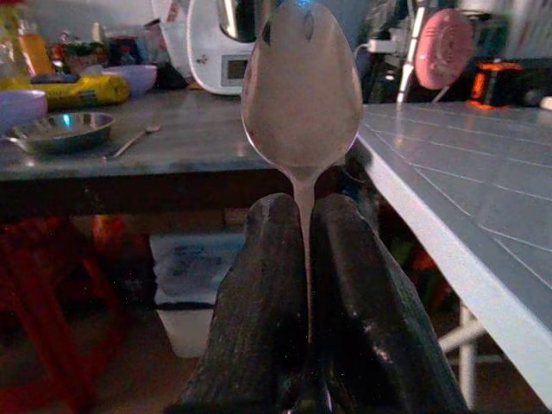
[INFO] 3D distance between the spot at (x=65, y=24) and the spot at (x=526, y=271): 117.5 centimeters.
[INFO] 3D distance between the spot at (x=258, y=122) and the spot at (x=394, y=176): 34.0 centimeters.
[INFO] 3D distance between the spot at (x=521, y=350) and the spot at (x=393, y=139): 38.4 centimeters.
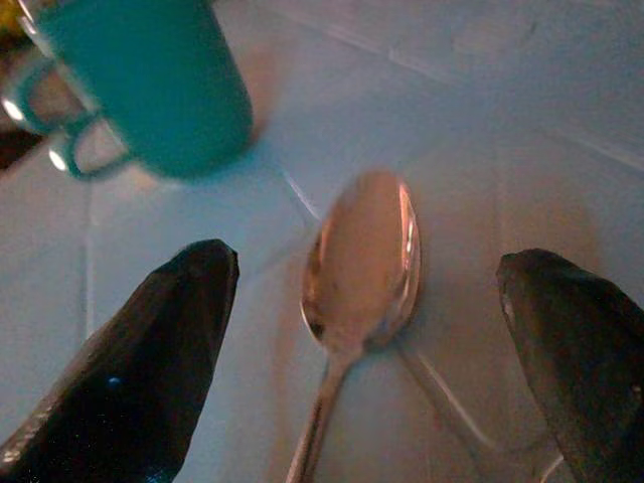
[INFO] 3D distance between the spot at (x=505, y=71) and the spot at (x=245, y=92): 13.0 centimeters.
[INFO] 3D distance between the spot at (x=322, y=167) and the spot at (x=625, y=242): 11.5 centimeters.
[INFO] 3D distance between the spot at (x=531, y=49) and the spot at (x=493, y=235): 12.5 centimeters.
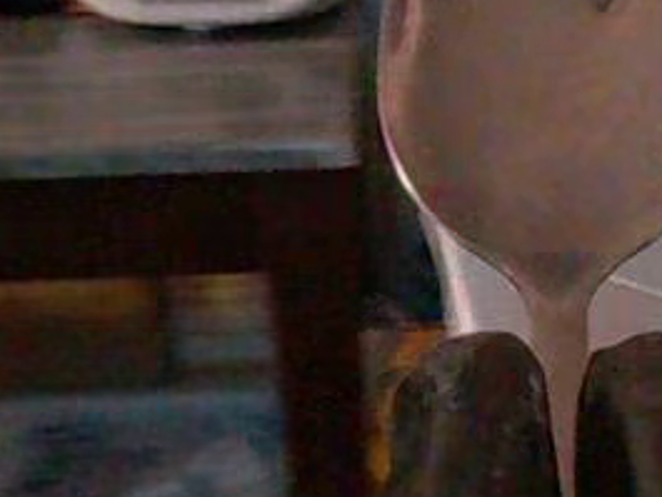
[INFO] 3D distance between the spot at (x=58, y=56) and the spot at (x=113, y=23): 15.4 centimeters.
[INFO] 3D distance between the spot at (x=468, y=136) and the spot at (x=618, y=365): 4.0 centimeters.
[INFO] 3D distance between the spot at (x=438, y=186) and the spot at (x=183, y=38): 91.7 centimeters.
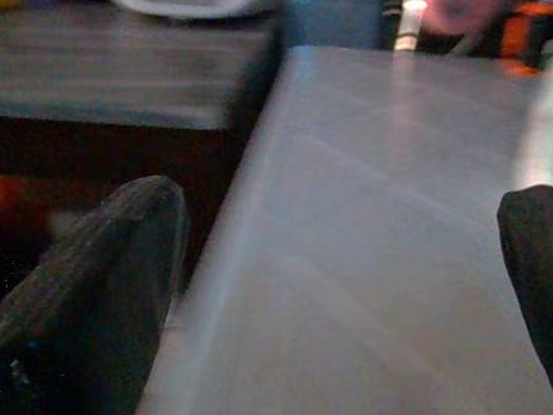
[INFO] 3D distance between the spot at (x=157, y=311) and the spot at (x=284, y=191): 22.4 centimeters.
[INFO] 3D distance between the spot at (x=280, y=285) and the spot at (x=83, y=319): 16.4 centimeters.
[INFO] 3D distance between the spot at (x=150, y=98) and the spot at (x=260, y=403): 37.8 centimeters.
